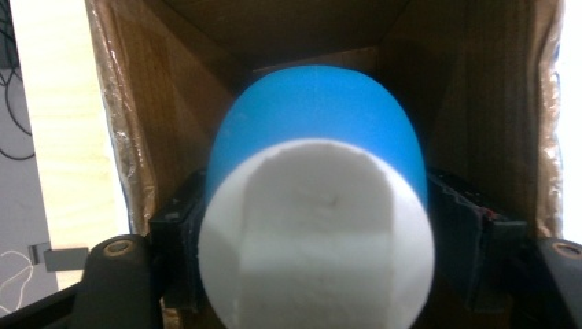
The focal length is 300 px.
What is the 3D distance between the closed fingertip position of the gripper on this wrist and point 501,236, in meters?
0.061

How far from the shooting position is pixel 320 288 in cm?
6.1

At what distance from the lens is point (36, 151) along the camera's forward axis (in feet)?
0.842

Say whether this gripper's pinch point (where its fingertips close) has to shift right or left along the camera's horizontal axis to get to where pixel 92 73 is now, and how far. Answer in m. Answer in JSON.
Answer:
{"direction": "left", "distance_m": 0.175}

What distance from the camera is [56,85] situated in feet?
0.816

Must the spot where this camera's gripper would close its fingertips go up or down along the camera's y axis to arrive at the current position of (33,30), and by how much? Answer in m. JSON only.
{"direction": "up", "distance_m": 0.118}

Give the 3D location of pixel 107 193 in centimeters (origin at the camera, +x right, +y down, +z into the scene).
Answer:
(-15.7, 2.6, 25.4)

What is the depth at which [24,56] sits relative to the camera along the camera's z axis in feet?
0.818

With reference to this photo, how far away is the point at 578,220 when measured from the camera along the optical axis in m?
0.212

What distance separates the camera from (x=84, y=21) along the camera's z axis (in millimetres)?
242

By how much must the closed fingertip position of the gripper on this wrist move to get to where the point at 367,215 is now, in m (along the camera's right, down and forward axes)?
(0.005, 0.004, -0.053)

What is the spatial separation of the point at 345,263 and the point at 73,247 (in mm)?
293

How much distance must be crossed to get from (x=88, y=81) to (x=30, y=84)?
53 millimetres

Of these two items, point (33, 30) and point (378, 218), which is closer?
point (378, 218)

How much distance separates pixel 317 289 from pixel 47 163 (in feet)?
0.963

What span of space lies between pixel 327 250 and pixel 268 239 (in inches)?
0.48

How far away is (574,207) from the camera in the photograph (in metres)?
0.212

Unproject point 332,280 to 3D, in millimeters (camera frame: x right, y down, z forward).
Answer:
(9, 24, 61)

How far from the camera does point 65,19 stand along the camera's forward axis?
24.3 cm

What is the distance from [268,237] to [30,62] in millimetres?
302

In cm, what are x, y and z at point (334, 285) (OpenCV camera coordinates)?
(0.9, 2.5, 6.1)

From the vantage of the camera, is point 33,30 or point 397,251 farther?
point 33,30

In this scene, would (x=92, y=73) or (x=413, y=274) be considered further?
(x=92, y=73)

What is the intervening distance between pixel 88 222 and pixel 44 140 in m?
0.080

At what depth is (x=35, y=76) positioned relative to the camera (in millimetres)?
250
